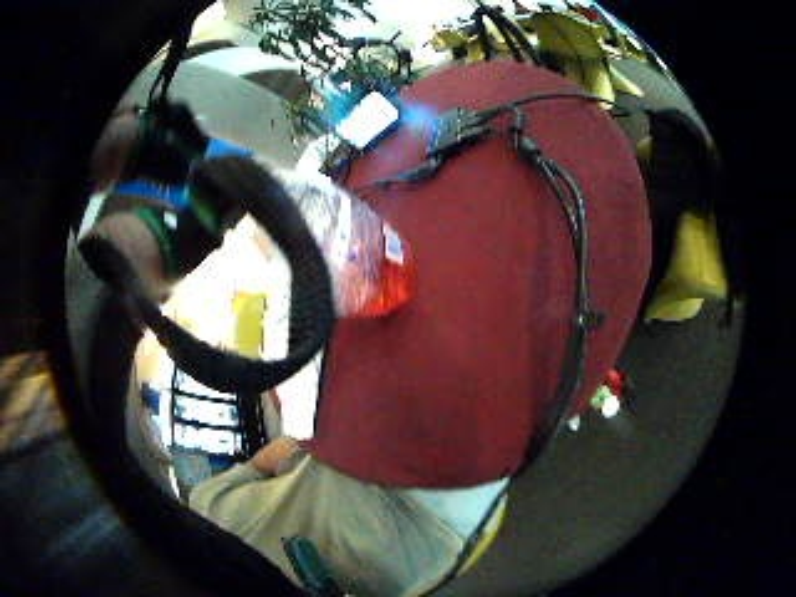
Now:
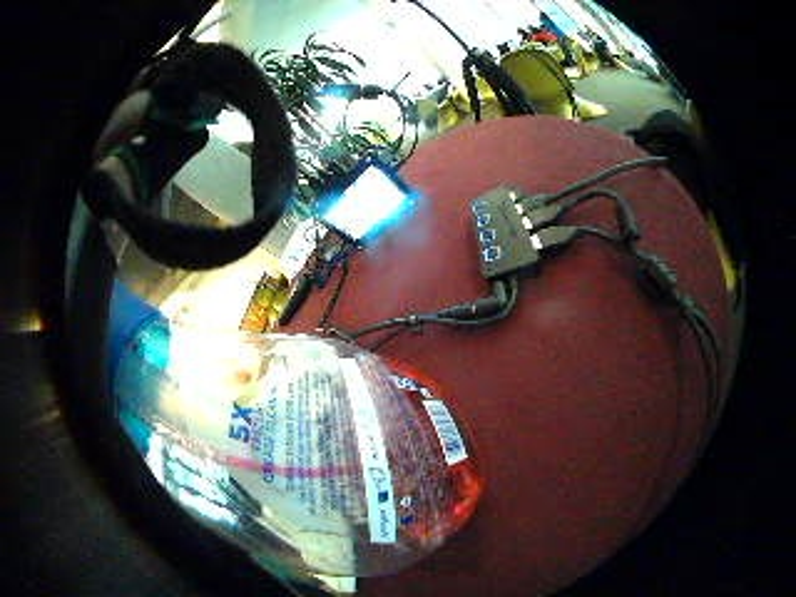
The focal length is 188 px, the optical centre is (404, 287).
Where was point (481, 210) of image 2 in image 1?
[437, 120]
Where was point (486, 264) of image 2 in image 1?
[427, 149]
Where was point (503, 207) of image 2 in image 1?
[451, 118]
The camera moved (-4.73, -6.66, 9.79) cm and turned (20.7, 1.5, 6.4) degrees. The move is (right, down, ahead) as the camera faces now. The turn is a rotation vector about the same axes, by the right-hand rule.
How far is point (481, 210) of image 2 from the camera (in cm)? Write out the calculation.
In image 1: (437, 120)
Lens distortion: too large to triangulate
Depth ≈ 14.7 cm
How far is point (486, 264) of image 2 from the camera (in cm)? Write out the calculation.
In image 1: (427, 149)
Lens distortion: too large to triangulate
Depth ≈ 11.9 cm
